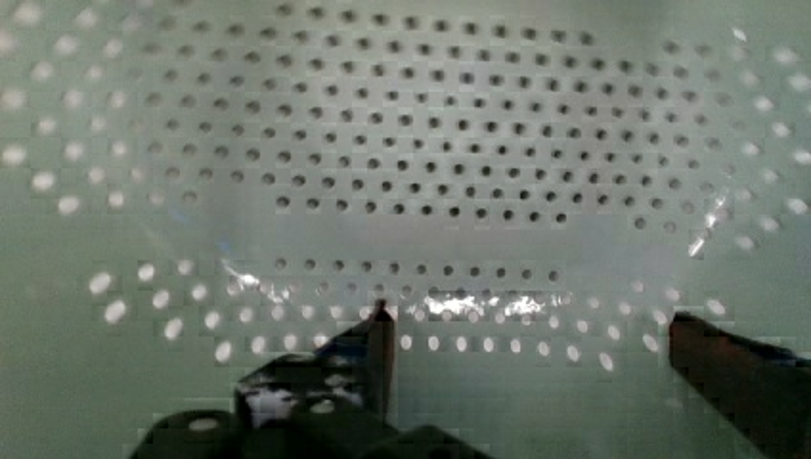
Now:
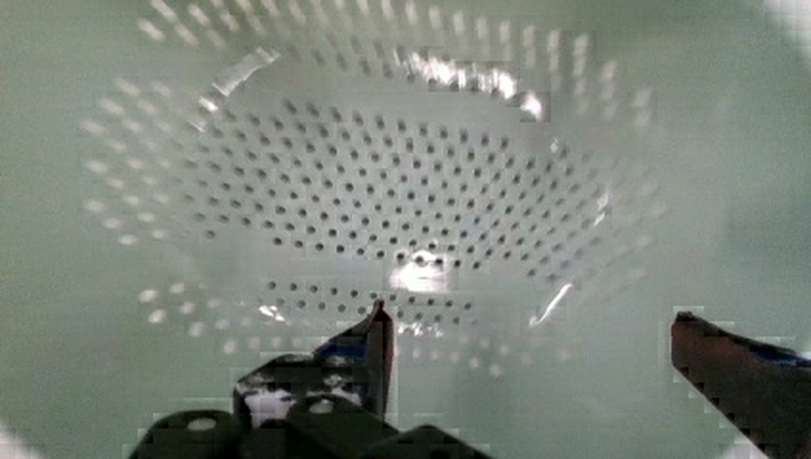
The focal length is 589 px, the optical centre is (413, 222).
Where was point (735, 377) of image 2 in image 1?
on the gripper
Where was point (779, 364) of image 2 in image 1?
on the gripper
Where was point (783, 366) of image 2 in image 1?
on the gripper
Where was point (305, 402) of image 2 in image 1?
on the gripper
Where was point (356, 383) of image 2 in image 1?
on the gripper
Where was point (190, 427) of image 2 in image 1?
on the gripper
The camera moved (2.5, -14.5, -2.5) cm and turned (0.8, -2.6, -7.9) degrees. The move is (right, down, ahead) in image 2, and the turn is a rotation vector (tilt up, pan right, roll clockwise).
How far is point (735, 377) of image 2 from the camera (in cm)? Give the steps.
Match in image 1: it moves with the camera, so can't triangulate
Depth by eye ≈ 14.0 cm
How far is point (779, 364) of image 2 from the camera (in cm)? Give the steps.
Match in image 1: it moves with the camera, so can't triangulate
Depth by eye ≈ 12.7 cm
